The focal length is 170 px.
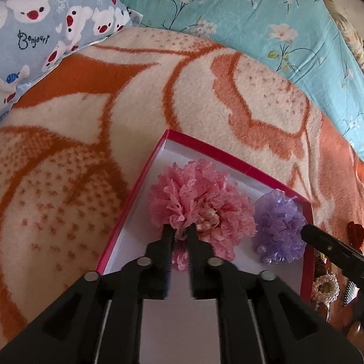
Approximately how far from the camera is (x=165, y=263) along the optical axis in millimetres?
77

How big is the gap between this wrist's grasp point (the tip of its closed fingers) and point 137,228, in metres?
0.034

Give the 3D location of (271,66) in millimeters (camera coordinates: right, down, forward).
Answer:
(209, -269, 295)

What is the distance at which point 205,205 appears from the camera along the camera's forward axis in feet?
0.404

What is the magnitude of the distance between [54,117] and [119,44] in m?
0.215

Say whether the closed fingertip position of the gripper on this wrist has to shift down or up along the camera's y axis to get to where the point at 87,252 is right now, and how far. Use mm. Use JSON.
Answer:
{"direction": "down", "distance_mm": 19}

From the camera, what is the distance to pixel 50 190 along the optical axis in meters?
0.122

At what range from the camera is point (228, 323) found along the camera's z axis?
0.042 m

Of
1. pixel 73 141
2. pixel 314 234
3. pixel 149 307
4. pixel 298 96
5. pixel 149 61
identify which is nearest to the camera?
pixel 149 307

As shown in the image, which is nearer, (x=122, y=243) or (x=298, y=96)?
(x=122, y=243)

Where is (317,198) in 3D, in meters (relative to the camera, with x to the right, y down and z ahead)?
(0.269, 0.032, 0.264)

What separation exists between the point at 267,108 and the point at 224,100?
106mm

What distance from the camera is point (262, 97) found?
290mm

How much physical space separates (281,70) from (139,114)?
354mm

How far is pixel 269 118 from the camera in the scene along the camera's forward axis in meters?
0.275

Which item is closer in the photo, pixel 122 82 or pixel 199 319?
pixel 199 319

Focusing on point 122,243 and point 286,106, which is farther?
point 286,106

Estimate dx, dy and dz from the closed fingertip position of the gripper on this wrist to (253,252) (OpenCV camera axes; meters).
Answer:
(0.075, 0.035, 0.024)

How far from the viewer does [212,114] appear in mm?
231

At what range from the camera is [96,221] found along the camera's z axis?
5.03 inches

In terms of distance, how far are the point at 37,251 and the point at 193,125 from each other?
22.0cm

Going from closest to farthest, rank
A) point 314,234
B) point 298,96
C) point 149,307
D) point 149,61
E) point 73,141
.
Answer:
point 149,307, point 314,234, point 73,141, point 149,61, point 298,96

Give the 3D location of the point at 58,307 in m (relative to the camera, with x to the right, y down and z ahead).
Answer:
(-0.050, 0.050, 0.042)

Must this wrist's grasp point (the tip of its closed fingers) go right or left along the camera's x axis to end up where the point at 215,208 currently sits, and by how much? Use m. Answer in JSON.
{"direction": "right", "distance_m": 0.026}

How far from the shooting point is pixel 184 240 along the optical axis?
0.355 feet

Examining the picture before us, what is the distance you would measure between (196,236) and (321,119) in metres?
0.427

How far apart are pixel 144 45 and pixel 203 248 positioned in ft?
1.137
